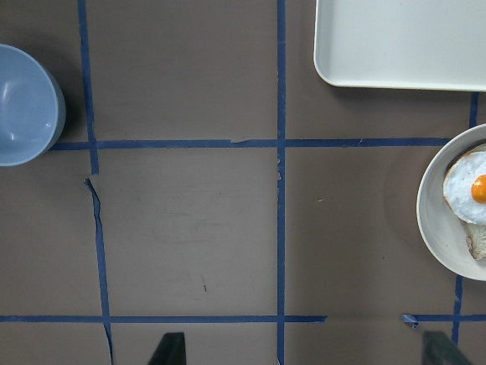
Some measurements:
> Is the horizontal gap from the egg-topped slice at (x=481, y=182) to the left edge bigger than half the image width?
Yes
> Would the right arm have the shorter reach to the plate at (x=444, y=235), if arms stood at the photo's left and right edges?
Yes
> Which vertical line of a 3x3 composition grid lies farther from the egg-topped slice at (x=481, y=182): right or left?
Left
